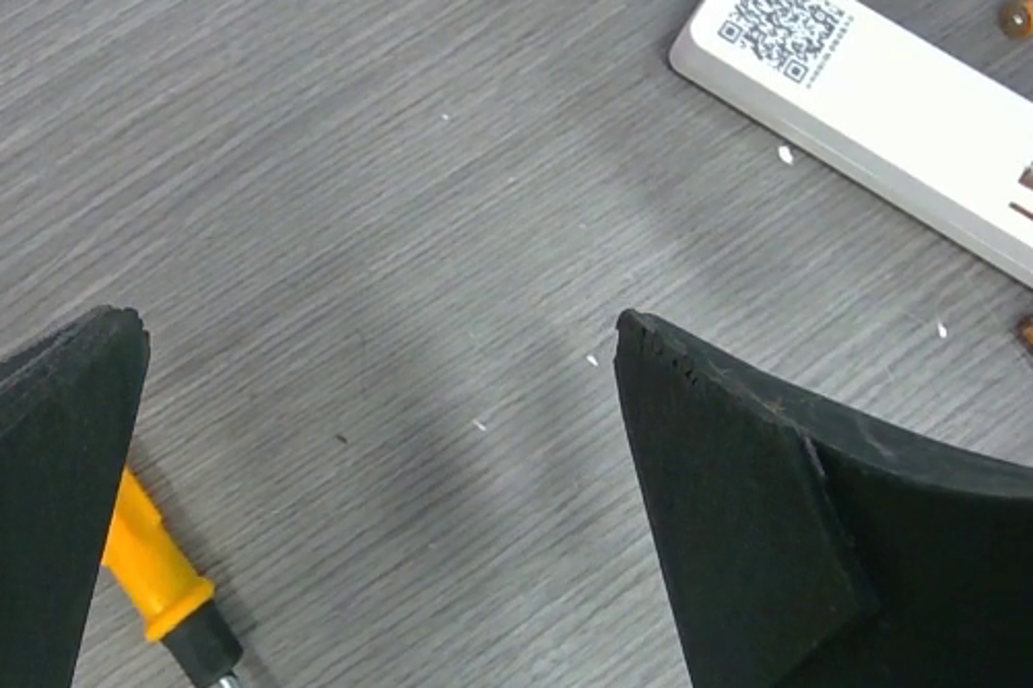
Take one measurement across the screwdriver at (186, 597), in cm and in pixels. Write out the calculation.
True span ≈ 1.7 cm
Opposite edges: (145, 623), (210, 584)
Span in the image = √((210 - 145)² + (623 - 584)²) = 76 px
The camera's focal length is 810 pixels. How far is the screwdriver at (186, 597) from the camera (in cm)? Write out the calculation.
Distance from the camera = focal length · true span / span in the image = 810 · 1.7 / 76 = 18.1 cm
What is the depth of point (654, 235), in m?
0.221
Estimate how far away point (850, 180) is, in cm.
22.3
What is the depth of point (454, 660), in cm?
20.0
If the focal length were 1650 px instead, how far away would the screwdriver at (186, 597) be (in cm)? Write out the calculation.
Distance from the camera = focal length · true span / span in the image = 1650 · 1.7 / 76 = 36.9 cm
